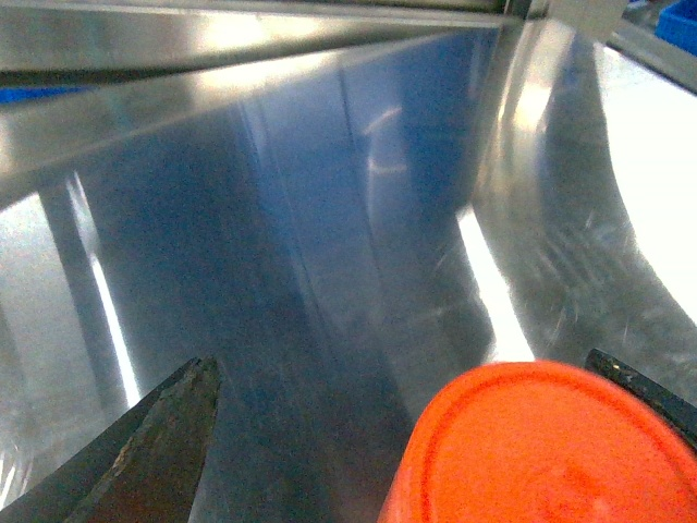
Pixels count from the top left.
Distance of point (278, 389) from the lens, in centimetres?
That's 16.3 centimetres.
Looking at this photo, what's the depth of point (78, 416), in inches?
6.1 inches.
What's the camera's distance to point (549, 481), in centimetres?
Estimated at 6.3 centimetres.
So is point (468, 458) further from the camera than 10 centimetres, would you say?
no
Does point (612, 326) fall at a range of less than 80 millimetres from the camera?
no
